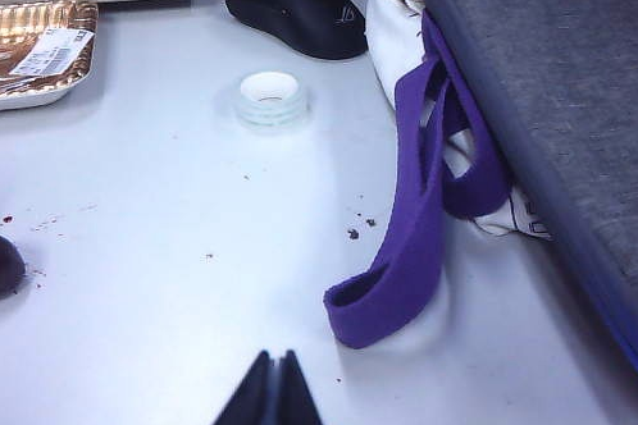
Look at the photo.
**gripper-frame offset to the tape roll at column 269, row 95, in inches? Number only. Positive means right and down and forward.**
[-1.4, 3.6, 10.2]

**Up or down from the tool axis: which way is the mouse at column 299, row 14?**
down

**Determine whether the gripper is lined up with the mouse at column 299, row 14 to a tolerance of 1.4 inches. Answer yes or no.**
No.

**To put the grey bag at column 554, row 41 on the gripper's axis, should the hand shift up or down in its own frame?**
down

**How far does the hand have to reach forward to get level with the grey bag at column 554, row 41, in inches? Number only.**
7.8

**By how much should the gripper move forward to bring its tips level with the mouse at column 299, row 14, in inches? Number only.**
13.4

